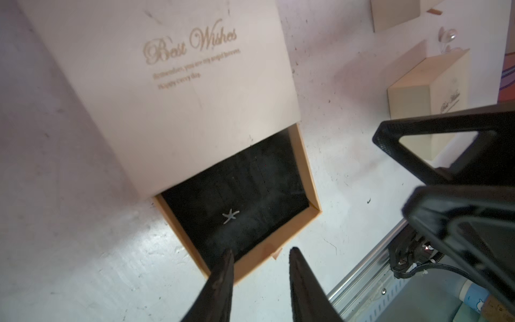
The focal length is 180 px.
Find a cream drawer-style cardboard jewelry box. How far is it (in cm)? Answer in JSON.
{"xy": [177, 74], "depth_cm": 7.6}
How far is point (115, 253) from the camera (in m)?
0.11
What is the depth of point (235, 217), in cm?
12.4
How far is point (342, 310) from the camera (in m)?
0.24
